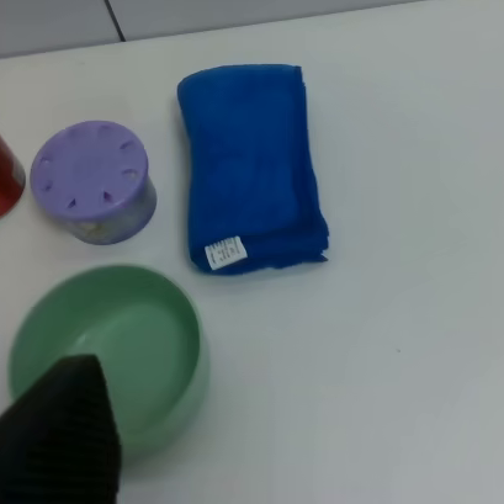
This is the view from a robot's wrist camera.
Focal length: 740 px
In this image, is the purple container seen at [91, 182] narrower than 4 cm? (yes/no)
No.
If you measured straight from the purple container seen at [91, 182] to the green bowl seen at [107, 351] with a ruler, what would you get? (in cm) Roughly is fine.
It comes to 11 cm.
